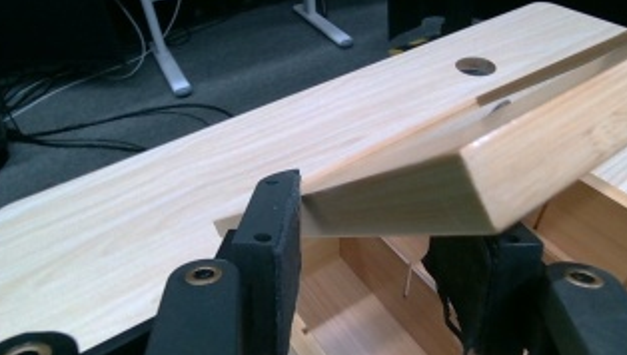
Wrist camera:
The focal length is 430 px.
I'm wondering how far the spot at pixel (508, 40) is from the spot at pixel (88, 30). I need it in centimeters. 177.0 cm
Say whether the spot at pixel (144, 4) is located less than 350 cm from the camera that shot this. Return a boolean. True
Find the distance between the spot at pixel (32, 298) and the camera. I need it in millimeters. 334 mm
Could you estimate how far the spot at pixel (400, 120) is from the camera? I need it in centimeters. 47.5 cm
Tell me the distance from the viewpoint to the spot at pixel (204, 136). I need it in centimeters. 47.6 cm
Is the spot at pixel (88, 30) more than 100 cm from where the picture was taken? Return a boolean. True
